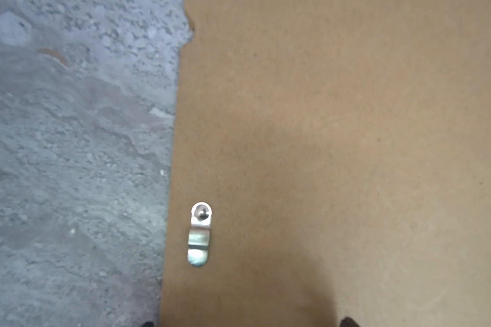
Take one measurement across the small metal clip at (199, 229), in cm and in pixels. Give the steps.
Physical size ≈ 2.4 cm
Endpoints: (196, 266), (202, 202)
Apparent size = sqrt((202 - 196)^2 + (266 - 202)^2) = 64 px
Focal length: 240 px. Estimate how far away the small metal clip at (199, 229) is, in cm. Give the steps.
Depth = focal length * physical size / apparent size = 240 * 2.4 / 64 = 9.0 cm
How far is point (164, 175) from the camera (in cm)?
9.3
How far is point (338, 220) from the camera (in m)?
0.095
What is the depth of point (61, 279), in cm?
9.1
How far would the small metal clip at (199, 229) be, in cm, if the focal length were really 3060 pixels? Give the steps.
Depth = focal length * physical size / apparent size = 3060 * 2.4 / 64 = 114.8 cm
